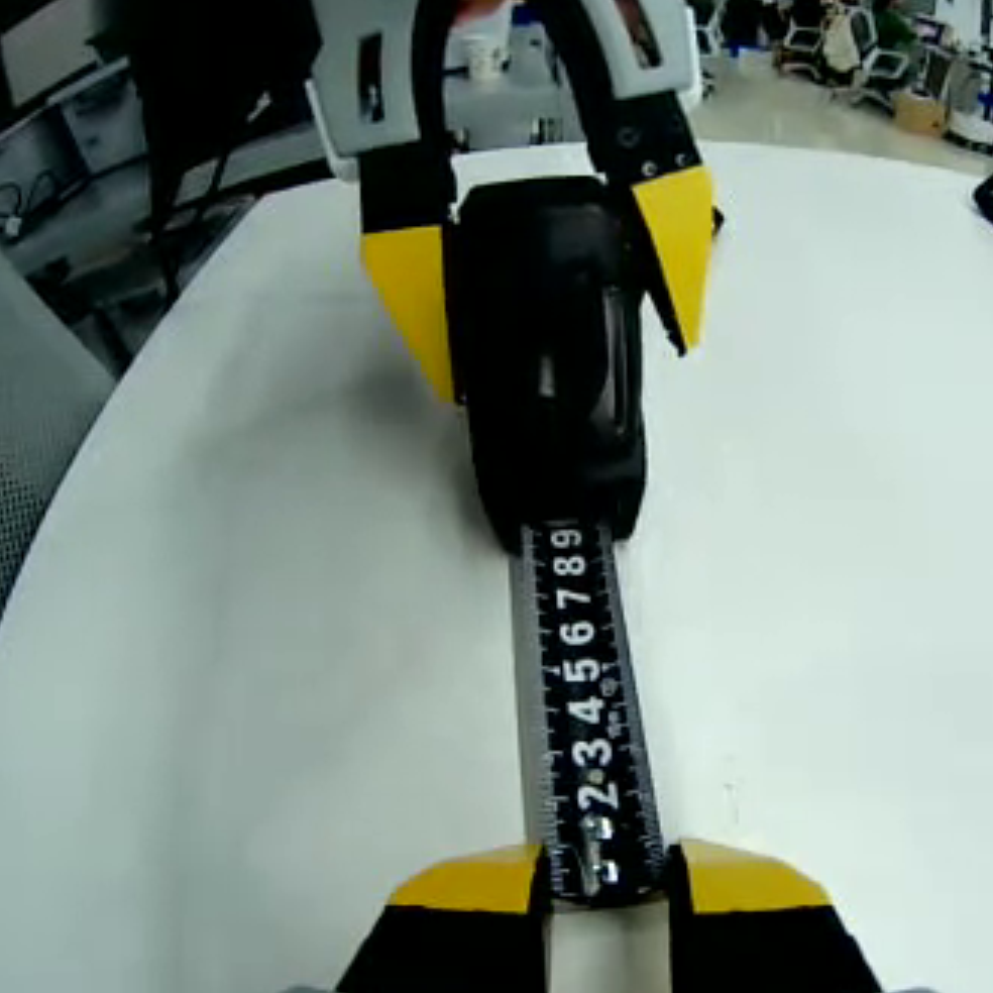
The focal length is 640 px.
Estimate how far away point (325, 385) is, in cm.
23.0
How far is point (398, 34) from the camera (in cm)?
11.5
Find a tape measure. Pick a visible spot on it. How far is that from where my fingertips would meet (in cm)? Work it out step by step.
Where the fingertips would meet: at (611, 842), depth ≈ 12.5 cm
Tape measure: at (588, 773), depth ≈ 12.7 cm
Forward = object depth − fingertip depth = 12.7 − 12.5 = 0.2 cm
Right of the fingertips ≈ -0.5 cm
Down from the fingertips ≈ -1.6 cm
Straight-line distance = √(forward² + right² + down²) = √(0.2² + (-0.5)² + (-1.6)²) = 1.7 cm
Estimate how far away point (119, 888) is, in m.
0.11
